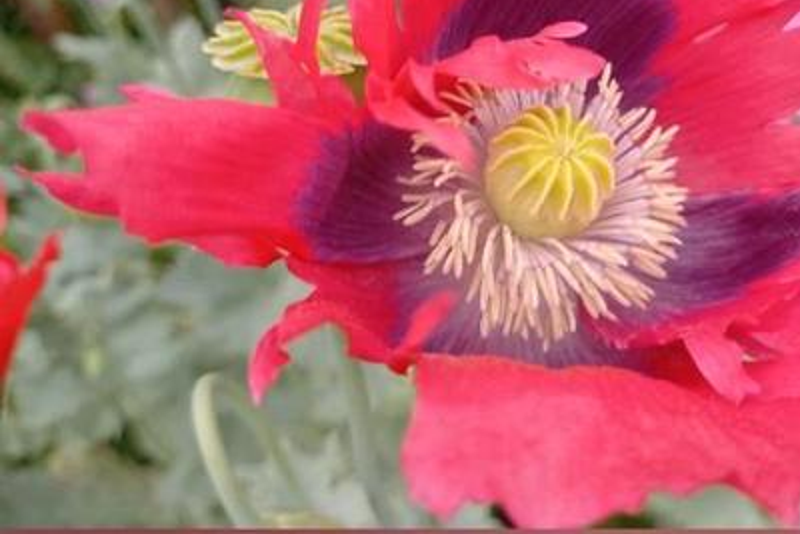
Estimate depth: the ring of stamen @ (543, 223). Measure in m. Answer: 0.327 m
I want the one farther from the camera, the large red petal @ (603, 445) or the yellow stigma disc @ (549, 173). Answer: the yellow stigma disc
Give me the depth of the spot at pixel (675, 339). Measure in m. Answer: 0.311 m
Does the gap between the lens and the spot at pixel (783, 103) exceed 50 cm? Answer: no
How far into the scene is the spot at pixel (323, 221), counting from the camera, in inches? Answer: 12.2 in
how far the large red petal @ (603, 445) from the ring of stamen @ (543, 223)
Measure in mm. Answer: 60 mm
